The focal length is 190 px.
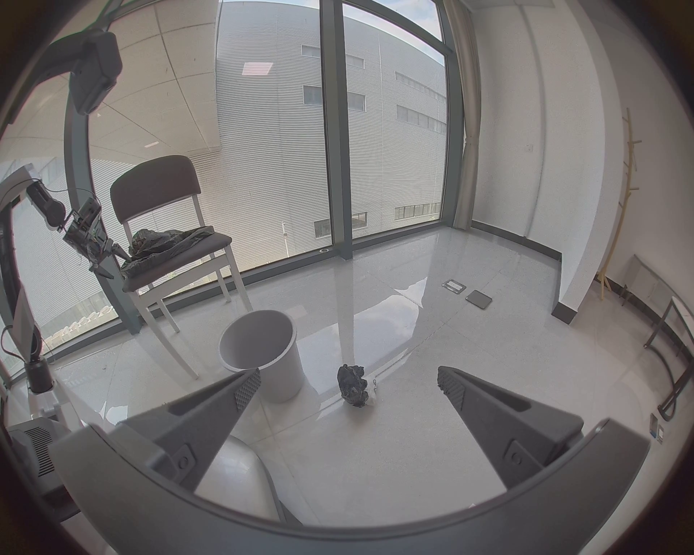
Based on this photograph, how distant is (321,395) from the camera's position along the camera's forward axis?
541 mm

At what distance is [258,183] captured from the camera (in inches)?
38.01

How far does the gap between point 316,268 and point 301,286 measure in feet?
0.719

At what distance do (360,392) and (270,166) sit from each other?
1195 millimetres

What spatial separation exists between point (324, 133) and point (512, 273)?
165.4cm

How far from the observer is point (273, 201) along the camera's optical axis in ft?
3.483

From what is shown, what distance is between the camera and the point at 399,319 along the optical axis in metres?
0.823

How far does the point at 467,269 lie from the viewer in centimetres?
118.6

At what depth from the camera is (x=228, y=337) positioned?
1.568ft

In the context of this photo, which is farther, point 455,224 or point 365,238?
point 455,224

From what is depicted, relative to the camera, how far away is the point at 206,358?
0.636 metres

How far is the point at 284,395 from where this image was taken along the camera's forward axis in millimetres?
494

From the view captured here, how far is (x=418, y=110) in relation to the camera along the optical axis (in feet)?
4.192

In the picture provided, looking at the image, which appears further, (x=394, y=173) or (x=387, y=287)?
(x=394, y=173)

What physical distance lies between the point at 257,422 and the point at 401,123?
205.4 centimetres

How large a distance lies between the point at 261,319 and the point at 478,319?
3.074 feet

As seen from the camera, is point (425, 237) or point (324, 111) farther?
point (425, 237)

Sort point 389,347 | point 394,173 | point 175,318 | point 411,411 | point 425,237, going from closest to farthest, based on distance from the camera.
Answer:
point 411,411 < point 389,347 < point 175,318 < point 394,173 < point 425,237

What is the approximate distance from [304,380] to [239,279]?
43.1 cm

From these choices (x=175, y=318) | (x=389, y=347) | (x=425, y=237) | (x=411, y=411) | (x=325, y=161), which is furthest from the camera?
(x=425, y=237)

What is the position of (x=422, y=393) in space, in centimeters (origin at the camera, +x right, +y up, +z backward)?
(24.9, -37.8, -52.6)

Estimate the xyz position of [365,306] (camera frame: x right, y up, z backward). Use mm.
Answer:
(94, -142, -912)

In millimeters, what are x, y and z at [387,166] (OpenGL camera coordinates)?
(338, 919, -1381)
